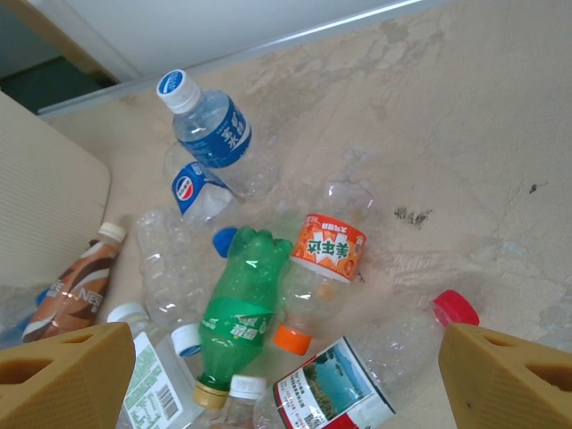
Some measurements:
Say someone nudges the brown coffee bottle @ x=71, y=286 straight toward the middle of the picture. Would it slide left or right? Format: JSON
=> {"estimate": "right"}
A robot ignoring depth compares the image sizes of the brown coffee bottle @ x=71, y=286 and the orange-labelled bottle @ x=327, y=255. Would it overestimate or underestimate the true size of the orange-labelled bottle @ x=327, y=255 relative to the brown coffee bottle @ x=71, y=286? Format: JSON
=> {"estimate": "overestimate"}
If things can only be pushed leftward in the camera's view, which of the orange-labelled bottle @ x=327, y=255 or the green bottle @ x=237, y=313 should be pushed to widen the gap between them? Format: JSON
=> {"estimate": "the green bottle"}
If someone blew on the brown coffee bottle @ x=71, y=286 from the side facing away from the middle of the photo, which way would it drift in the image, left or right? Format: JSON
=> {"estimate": "right"}
